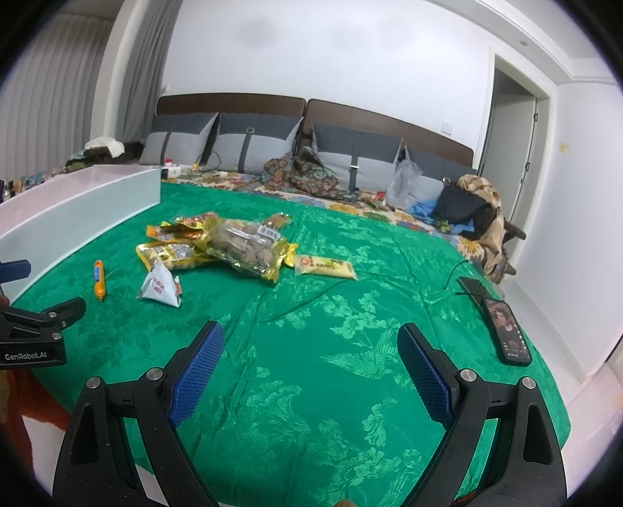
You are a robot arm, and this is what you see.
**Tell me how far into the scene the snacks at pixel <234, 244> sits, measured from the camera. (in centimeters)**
About 30.1 cm.

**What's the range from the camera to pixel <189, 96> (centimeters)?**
About 140.7 cm.

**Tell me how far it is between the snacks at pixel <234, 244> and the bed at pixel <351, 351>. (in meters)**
About 0.195 m.

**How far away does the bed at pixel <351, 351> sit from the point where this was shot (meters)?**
About 0.252 m.

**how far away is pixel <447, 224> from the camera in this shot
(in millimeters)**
About 1091 mm.

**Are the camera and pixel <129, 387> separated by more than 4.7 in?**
Nope.

